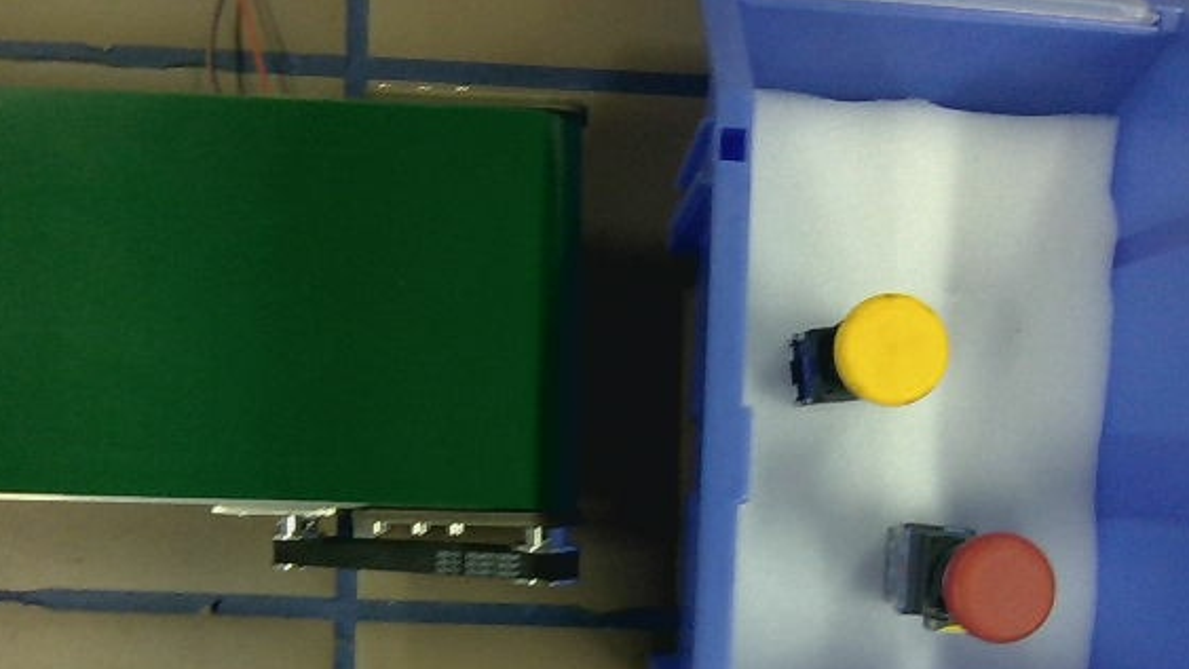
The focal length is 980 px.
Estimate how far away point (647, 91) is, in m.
0.435
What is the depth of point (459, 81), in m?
0.431
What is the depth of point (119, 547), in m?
0.431
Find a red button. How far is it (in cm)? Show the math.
Position in the image: (999, 575)
Opposite edges: (945, 588), (1054, 588)
Apparent size = 1054 − 945 = 109 px
Physical size ≈ 3.7 cm
Depth = focal length × physical size / apparent size = 980 × 3.7 / 109 = 33.3 cm
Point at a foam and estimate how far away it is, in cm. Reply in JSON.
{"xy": [980, 216], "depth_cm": 41.0}
